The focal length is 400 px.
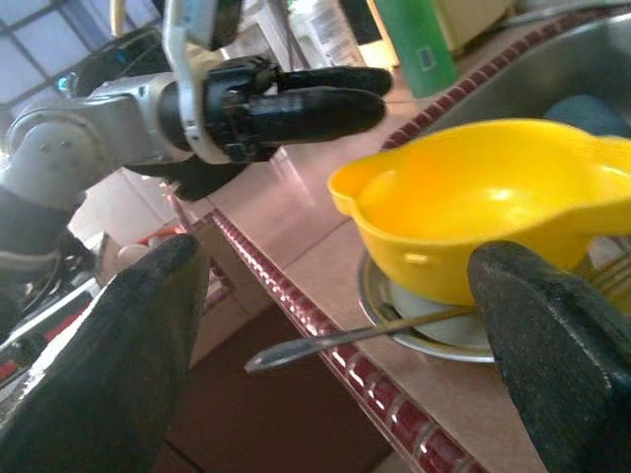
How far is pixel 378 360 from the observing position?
0.21 meters

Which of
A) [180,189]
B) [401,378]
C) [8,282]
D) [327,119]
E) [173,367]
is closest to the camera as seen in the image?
[173,367]

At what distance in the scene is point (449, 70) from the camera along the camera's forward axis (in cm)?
49.6

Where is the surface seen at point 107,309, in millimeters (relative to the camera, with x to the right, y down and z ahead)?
(-34, 13, 64)

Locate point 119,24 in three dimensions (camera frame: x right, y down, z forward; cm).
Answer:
(-26.5, -28.0, 53.1)

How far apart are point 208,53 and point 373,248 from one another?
0.16 meters

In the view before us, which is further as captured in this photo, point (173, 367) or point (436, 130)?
point (436, 130)

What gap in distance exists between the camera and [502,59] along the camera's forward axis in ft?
1.64

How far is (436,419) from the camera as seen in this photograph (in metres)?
0.17

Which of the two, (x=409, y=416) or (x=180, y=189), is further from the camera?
(x=180, y=189)

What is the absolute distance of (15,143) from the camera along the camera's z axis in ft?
0.85

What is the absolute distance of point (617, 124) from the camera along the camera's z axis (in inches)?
16.63

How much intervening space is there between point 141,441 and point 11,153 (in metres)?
0.28

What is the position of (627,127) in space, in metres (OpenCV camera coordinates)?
(0.331, -0.111, 0.421)

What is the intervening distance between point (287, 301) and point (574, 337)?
0.823 feet

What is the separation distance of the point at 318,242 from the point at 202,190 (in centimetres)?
40.3

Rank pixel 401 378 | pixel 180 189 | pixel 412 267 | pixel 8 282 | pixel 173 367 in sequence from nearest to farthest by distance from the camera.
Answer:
pixel 173 367 < pixel 412 267 < pixel 401 378 < pixel 8 282 < pixel 180 189

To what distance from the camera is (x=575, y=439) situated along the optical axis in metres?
0.06

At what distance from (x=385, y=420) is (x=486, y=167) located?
14.6 centimetres

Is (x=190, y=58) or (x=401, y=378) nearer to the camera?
(x=401, y=378)

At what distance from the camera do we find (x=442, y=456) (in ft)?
0.51

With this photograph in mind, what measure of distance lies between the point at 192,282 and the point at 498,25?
65.2cm

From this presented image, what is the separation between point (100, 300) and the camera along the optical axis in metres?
0.07
